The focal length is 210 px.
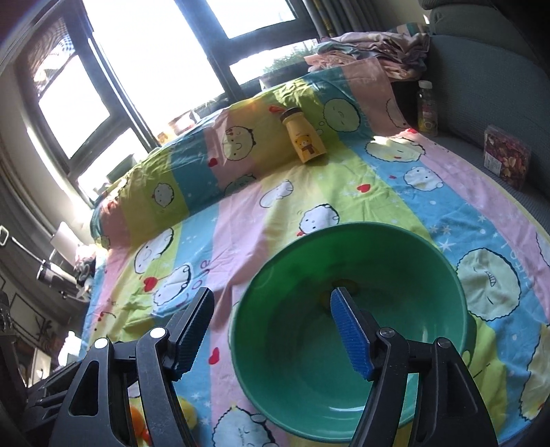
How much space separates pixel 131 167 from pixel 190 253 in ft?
3.634

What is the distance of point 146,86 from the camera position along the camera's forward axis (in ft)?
2.755

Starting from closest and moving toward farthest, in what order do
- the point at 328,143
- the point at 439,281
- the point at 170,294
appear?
the point at 439,281, the point at 170,294, the point at 328,143

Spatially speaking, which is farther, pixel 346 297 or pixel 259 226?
pixel 259 226

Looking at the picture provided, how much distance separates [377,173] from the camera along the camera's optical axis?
377 mm

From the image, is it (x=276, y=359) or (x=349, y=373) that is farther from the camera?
(x=276, y=359)

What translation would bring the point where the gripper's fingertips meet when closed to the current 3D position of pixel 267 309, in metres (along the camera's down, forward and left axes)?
(0.045, 0.096, 0.008)

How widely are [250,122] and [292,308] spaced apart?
1.566ft

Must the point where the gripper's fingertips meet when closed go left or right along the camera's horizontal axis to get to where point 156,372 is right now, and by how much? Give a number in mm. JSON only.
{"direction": "left", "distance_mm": 39}

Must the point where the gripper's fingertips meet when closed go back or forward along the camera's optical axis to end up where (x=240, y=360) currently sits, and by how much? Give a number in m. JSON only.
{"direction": "forward", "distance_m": 0.031}

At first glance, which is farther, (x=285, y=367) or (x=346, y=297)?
(x=285, y=367)

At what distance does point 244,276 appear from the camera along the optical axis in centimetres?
30.0

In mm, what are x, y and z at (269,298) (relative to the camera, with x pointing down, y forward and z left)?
(70, 229, 5)

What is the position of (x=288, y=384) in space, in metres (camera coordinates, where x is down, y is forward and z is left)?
(0.154, 0.179, -0.016)

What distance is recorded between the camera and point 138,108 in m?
0.901

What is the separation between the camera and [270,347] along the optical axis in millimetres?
209

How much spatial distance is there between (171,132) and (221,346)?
1309mm

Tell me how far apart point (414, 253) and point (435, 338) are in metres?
0.088

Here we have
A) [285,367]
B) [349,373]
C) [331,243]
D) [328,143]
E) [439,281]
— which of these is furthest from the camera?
[328,143]

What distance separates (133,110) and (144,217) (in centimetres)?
80.5

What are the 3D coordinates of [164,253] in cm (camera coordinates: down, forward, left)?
(4.6, 47.7, 26.9)

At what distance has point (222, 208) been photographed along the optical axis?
50.5cm

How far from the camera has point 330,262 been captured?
251 millimetres

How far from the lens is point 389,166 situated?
384 mm

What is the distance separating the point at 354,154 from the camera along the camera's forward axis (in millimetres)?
455

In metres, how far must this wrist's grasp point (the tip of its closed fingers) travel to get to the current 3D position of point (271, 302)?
0.110

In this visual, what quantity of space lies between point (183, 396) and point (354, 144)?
2.101ft
